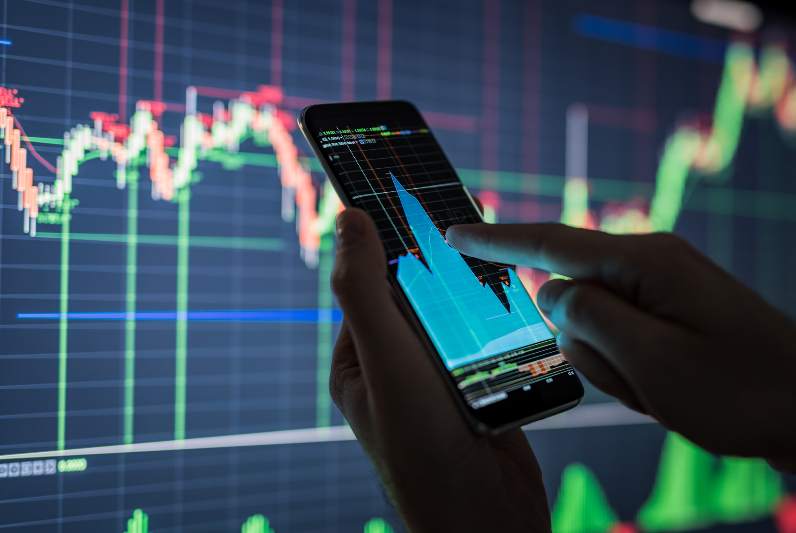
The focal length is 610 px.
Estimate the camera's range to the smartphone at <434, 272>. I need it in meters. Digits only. 0.233
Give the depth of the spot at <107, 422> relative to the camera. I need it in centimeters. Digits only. 26.9
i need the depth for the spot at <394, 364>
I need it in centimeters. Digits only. 20.5
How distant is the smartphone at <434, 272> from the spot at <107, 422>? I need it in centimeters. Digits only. 16.0
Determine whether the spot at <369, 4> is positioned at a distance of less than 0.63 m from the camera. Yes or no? yes
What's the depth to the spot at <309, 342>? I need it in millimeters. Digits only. 314
